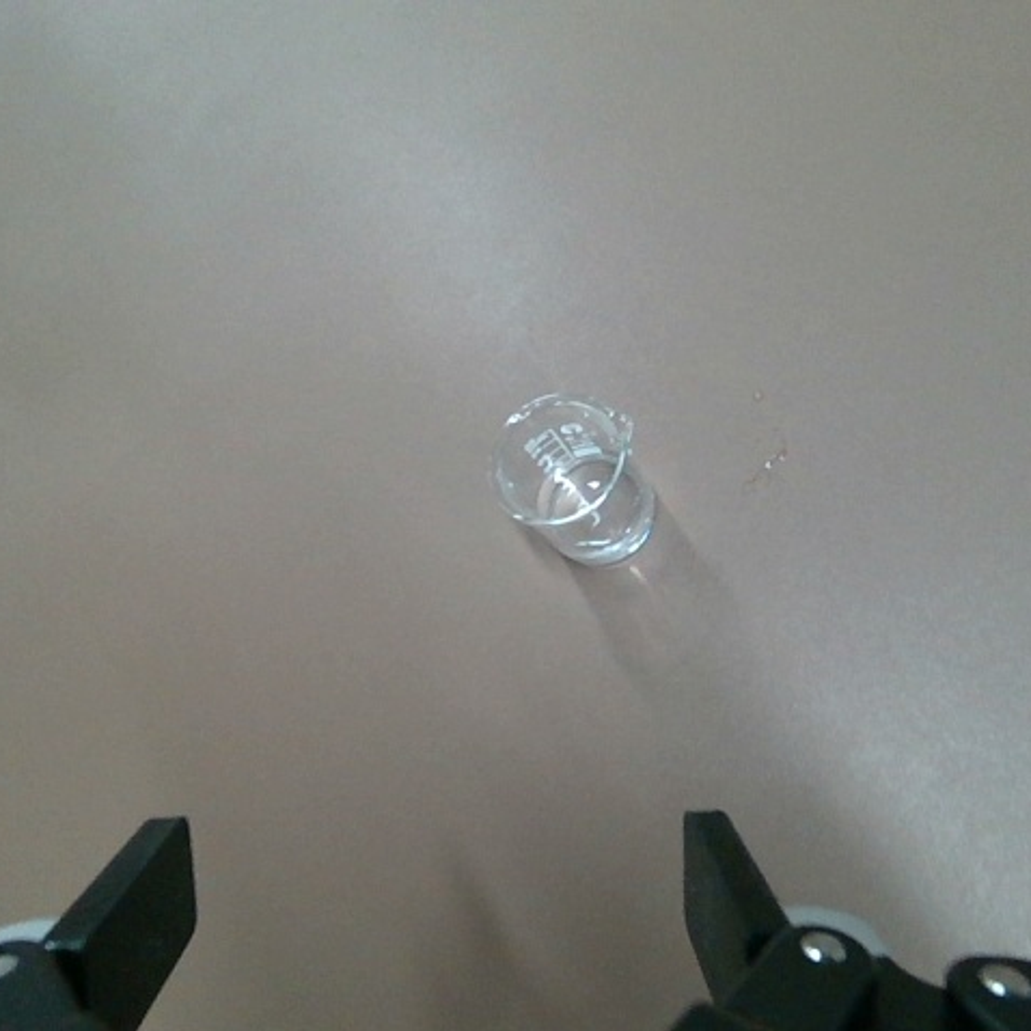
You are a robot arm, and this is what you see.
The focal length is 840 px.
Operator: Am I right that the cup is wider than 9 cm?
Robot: No
